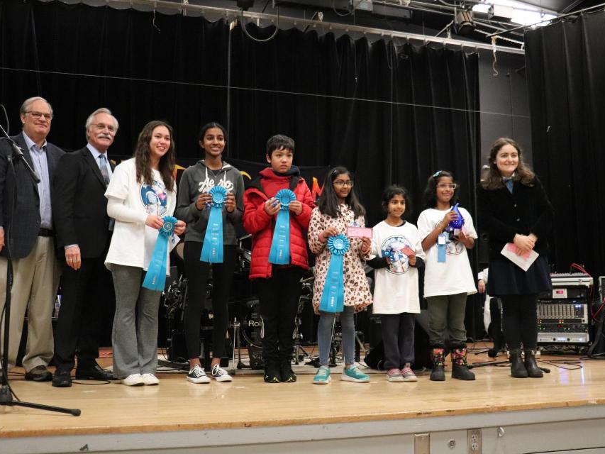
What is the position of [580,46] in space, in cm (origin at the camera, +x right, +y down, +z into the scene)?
(272, -176, 595)

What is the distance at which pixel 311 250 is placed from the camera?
330 cm

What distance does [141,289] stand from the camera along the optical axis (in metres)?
3.09

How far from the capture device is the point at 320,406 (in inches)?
94.7

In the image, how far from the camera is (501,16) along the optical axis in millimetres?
6901

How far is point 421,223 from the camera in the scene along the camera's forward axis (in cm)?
358

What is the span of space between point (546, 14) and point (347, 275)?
548 centimetres

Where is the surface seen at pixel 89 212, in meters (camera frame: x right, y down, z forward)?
(-1.11, -0.08, 3.13)

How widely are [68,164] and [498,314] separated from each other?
153 inches

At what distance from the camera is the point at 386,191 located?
3.55m

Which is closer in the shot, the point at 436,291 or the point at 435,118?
the point at 436,291

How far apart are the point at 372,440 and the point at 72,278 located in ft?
5.73

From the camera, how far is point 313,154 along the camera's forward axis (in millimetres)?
6750

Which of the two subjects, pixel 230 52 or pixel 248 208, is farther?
pixel 230 52

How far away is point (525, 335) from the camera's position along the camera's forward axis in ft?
11.5

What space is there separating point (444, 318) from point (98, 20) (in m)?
4.73

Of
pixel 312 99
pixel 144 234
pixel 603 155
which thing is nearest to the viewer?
pixel 144 234

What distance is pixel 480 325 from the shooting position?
23.1 feet

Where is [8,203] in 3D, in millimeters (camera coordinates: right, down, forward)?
(-1538, -121, 3131)

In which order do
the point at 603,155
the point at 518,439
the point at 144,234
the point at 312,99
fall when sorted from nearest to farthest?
the point at 518,439 → the point at 144,234 → the point at 603,155 → the point at 312,99

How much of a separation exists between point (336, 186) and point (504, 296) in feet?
3.83

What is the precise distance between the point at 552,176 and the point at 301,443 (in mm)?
4719

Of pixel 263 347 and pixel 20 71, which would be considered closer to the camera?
pixel 263 347
